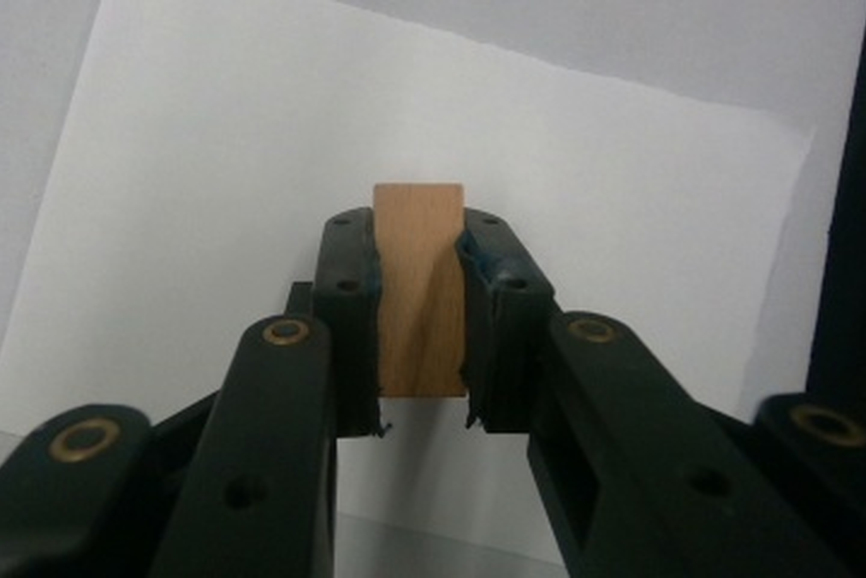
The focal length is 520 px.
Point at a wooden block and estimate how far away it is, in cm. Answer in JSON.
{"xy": [417, 210], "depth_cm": 9.7}
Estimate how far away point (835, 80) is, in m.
0.12
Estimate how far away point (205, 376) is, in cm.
10.6
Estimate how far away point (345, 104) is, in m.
0.11
